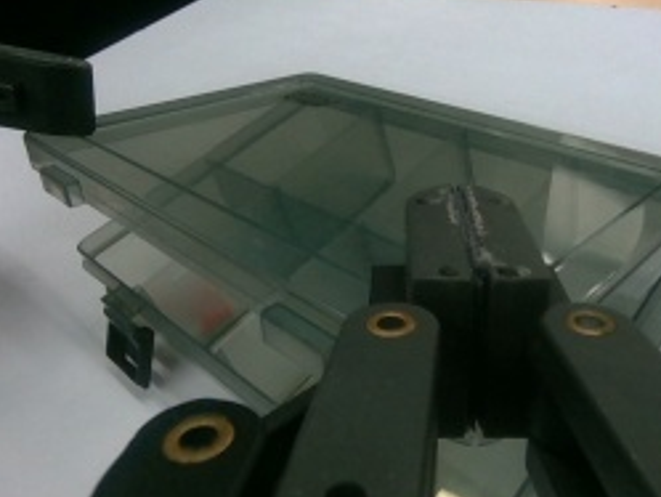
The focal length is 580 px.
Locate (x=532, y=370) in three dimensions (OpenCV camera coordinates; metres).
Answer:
(0.028, 0.017, 0.077)

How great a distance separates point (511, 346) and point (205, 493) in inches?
1.78

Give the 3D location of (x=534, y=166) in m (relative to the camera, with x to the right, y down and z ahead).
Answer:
(0.076, -0.031, 0.207)

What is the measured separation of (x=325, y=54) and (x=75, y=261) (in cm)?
22.0

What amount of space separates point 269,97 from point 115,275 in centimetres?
12.3

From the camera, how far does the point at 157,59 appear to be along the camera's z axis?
0.494 metres

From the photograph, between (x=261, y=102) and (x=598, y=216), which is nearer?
(x=598, y=216)

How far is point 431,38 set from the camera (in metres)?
0.395

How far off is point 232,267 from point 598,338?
120 mm

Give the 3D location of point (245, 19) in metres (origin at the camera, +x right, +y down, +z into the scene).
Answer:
(-0.072, -0.198, 0.513)

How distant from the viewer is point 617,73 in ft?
0.990

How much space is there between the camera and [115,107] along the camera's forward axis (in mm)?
445

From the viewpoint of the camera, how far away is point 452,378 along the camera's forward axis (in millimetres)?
83

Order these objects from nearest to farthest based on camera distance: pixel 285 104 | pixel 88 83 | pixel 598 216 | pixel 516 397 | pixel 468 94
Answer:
1. pixel 516 397
2. pixel 598 216
3. pixel 88 83
4. pixel 285 104
5. pixel 468 94

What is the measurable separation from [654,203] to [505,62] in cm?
20.1

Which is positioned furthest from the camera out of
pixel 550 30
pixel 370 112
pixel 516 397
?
pixel 550 30

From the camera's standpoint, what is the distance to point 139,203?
0.202 meters

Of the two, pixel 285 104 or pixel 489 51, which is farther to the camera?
pixel 489 51

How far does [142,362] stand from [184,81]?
285 mm

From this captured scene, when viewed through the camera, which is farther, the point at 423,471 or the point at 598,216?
the point at 598,216

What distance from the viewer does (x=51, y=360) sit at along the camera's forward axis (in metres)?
0.261

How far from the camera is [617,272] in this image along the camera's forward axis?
0.479ft

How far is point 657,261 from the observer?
0.493ft
